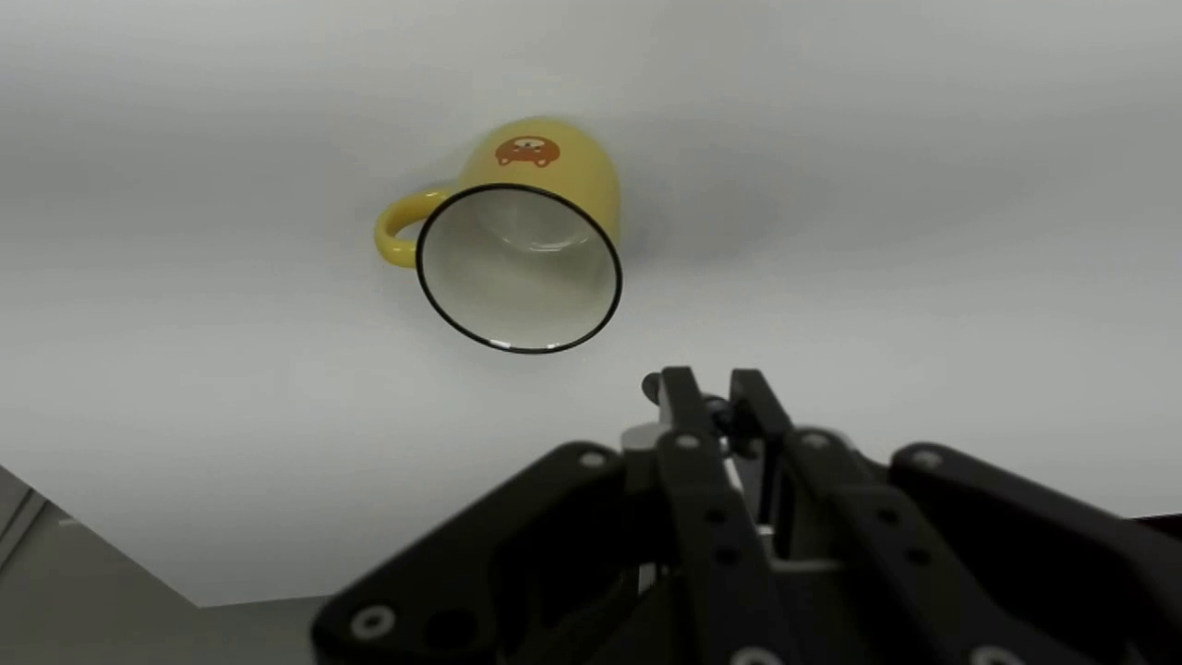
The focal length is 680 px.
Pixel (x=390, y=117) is 0 millimeters above the tabletop.
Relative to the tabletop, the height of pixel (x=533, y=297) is 55 millimeters.
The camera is 333 millimeters above the tabletop.
